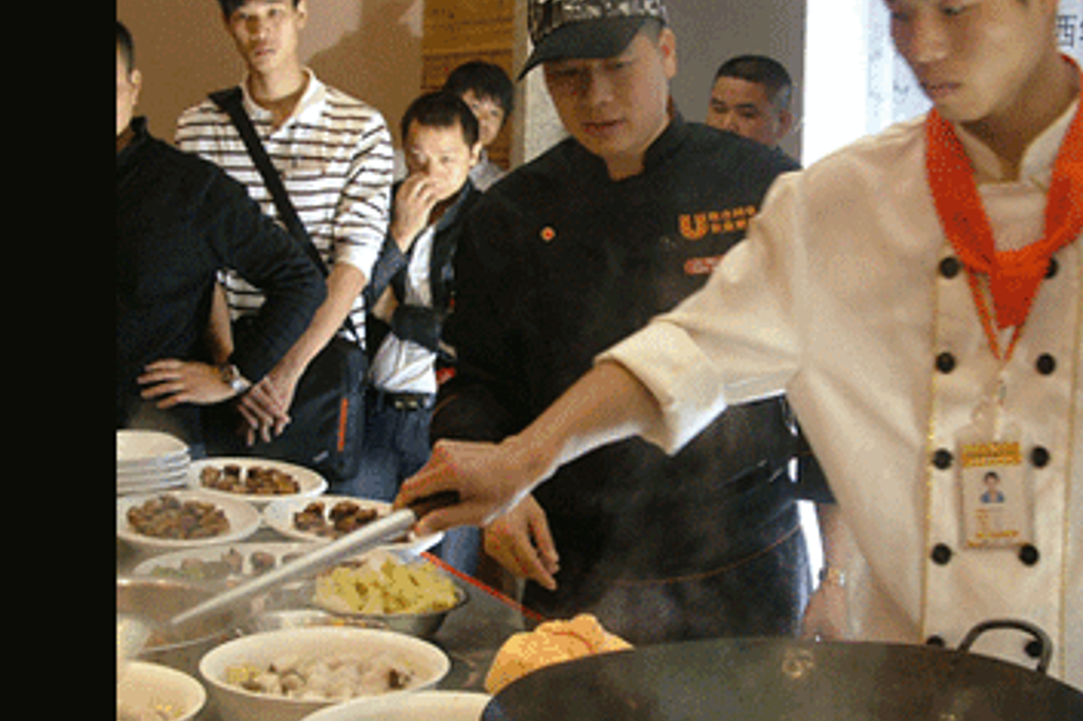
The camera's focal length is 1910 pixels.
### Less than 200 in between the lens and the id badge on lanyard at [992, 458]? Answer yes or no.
Yes.

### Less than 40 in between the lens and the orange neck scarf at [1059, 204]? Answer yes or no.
No.

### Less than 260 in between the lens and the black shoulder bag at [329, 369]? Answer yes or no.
Yes.

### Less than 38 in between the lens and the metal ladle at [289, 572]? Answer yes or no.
No.

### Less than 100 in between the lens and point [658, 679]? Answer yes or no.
Yes.

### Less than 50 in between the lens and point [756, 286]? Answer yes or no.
No.

